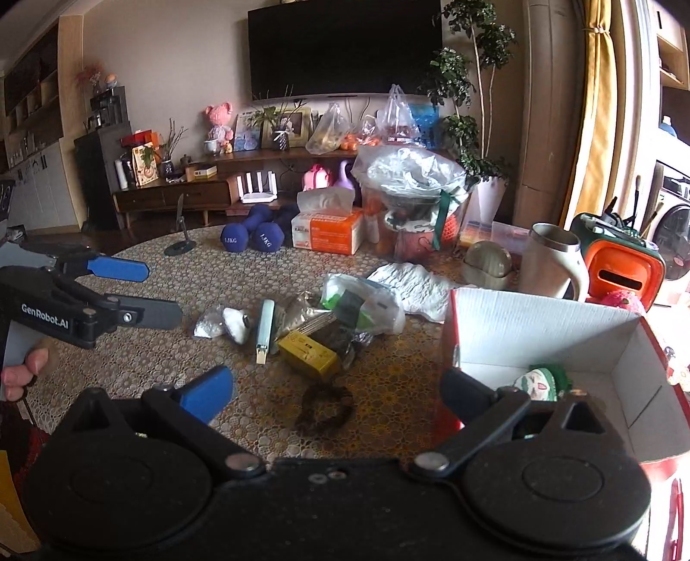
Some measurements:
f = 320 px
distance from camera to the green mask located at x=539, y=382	28.9 centimeters.
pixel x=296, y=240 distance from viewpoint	65.1 centimeters.
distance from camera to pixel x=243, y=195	198.9 centimeters.
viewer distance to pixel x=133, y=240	205.3 centimeters.
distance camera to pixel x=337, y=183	178.1 centimeters.
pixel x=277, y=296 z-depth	52.4 centimeters.
